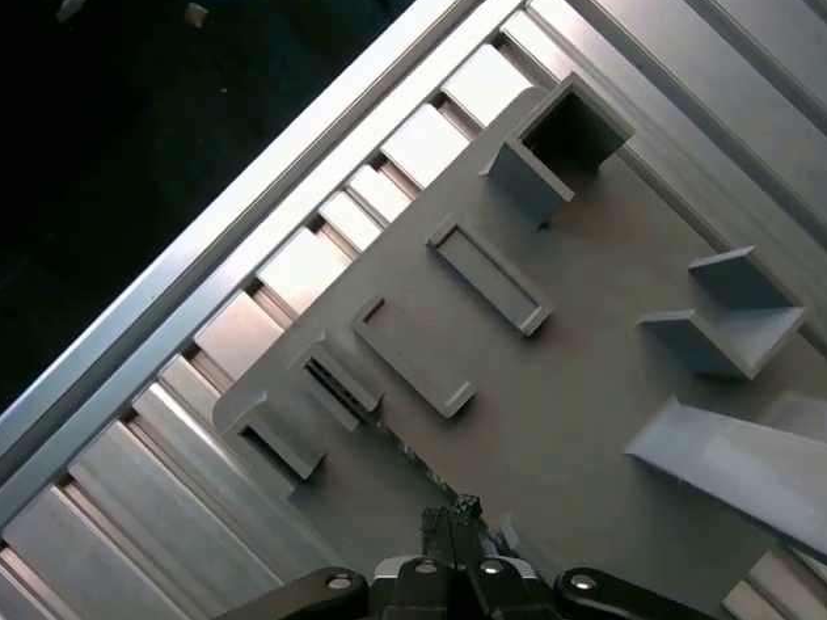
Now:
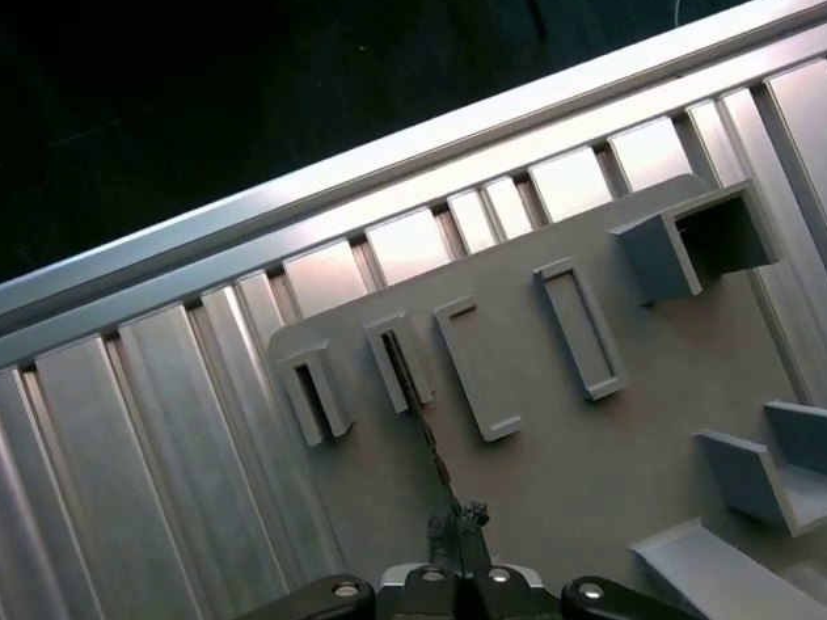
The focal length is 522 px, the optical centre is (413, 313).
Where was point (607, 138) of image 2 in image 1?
[440, 88]
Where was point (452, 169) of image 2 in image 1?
[313, 179]
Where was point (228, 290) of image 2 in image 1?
[155, 387]
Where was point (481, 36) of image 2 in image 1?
[329, 29]
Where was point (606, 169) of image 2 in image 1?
[454, 117]
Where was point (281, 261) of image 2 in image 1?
[191, 338]
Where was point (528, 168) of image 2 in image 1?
[381, 148]
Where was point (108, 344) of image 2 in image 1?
[66, 488]
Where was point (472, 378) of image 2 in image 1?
[410, 366]
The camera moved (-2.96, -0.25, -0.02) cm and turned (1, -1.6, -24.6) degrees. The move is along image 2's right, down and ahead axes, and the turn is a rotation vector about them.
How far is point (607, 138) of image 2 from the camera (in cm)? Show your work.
In image 1: (440, 88)
Lens distortion: small
With the camera's turn undone = (440, 88) rotated by (-1, 1.6, 24.6) degrees = (543, 132)
Shift in x = 543 - 607 = -64 px
Pixels from centre = 543 - 413 = 130 px
Depth = (focal length * move right - pixels from centre * move ahead) / shift = (522 * (-2.96) - 130 * (-0.02)) / (-64) = (-1545.12 - (-2.6)) / (-64) = -1542.52 / (-64) = 24.1 cm
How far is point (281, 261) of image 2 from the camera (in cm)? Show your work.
In image 1: (191, 338)
Lens distortion: small
With the camera's turn undone = (191, 338) rotated by (-1, 1.6, 24.6) degrees = (215, 256)
Shift in x = 215 - 281 = -66 px
Pixels from centre = 215 - 413 = -198 px
Depth = (focal length * move right - pixels from centre * move ahead) / shift = (522 * (-2.96) - (-198) * (-0.02)) / (-66) = (-1545.12 - 3.96) / (-66) = -1549.08 / (-66) = 23.5 cm
